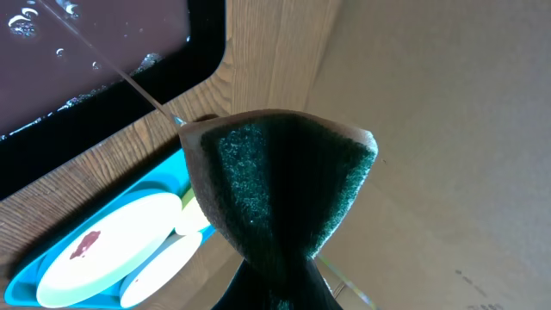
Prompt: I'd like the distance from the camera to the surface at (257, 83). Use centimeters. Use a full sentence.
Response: From the viewpoint of this photo, the surface at (257, 83) is 41.8 centimeters away.

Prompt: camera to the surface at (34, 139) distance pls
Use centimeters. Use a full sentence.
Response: In this image, the depth of the surface at (34, 139) is roughly 18.7 centimeters.

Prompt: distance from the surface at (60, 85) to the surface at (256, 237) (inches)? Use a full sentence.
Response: The estimated distance from the surface at (256, 237) to the surface at (60, 85) is 7.7 inches.

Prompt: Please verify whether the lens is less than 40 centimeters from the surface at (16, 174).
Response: yes

